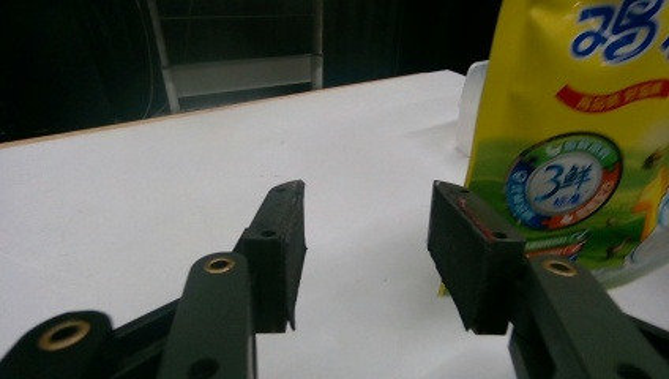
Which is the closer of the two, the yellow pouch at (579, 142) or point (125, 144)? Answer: the yellow pouch at (579, 142)
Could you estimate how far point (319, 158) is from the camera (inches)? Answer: 14.4 in
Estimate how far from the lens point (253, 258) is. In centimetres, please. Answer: 7.5 cm
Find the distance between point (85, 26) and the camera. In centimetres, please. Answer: 130.2 cm
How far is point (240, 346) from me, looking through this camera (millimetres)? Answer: 50 mm
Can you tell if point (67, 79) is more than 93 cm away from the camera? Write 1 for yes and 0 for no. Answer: 1
